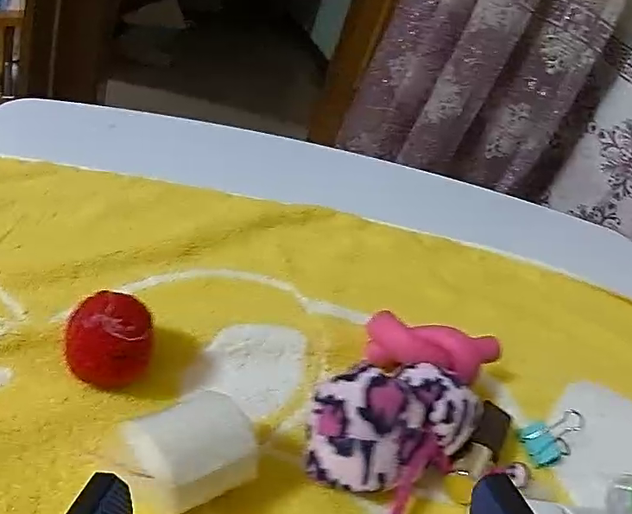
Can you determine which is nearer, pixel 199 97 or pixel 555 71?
pixel 555 71

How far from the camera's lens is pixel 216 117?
222.1cm

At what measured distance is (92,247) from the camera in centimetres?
29.2

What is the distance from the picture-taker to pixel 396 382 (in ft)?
0.665

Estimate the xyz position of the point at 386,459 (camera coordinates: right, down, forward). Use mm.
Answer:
(28, 77, 193)

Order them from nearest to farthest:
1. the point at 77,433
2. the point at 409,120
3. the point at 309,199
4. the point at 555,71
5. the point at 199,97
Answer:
the point at 77,433
the point at 309,199
the point at 555,71
the point at 409,120
the point at 199,97

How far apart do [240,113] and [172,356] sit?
2.205 metres

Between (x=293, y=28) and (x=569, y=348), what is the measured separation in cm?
381.7

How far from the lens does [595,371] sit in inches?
13.42

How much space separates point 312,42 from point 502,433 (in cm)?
369.8

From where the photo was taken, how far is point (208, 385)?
9.20 inches

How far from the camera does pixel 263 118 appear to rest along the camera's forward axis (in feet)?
7.650

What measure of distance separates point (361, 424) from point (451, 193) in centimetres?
38.4

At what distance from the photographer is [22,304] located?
0.779 feet

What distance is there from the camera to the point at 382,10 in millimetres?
1355

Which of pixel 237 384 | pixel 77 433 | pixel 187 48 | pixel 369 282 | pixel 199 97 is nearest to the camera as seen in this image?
pixel 77 433

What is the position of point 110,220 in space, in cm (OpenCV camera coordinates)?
(-12.9, -2.6, 31.9)

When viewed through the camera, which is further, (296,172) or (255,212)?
(296,172)

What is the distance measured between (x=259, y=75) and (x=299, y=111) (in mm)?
482

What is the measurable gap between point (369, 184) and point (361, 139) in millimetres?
382

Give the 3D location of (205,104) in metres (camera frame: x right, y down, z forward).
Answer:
(-0.492, -0.702, 2.304)

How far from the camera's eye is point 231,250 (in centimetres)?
32.8
